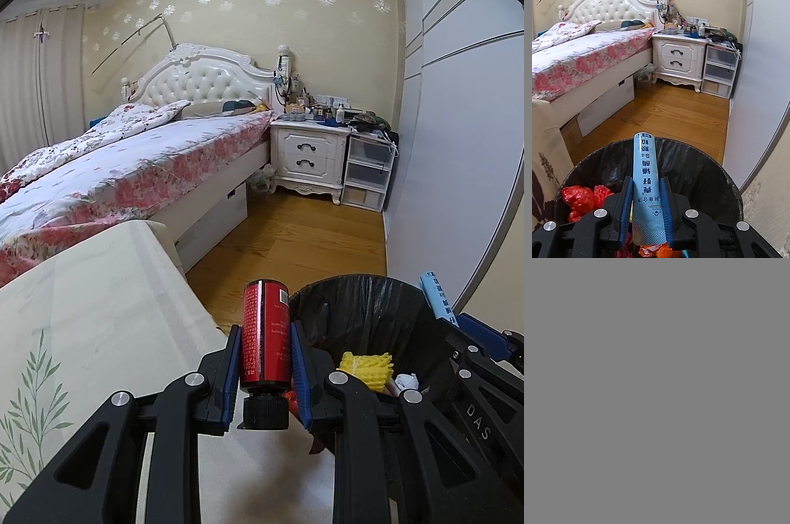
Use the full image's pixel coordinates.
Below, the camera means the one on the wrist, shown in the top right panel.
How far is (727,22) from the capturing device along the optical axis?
1.486m

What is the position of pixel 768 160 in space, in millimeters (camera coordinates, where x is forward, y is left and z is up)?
(301, -233, -62)

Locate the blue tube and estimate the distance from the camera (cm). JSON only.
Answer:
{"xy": [646, 180], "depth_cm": 11.4}

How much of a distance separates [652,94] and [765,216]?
1491 mm

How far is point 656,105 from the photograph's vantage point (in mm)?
1457

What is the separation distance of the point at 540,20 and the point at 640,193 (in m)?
3.609

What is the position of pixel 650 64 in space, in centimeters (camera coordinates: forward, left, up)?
(162.5, 10.0, 66.4)

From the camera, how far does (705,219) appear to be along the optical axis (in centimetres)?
7.1

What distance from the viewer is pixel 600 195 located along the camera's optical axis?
24.4 cm

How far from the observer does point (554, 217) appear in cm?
16.9

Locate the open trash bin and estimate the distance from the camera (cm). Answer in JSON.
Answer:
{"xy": [711, 166], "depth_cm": 26.3}

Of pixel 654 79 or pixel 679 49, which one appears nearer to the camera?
pixel 679 49

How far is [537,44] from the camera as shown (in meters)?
1.082

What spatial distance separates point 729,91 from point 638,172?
5.534 feet

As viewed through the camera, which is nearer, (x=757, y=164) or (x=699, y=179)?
(x=699, y=179)

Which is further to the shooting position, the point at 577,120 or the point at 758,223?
the point at 577,120

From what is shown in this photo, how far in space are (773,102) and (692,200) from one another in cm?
31.7

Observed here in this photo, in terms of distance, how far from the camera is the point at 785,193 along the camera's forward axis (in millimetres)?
188

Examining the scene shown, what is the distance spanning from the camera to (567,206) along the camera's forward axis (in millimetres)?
201
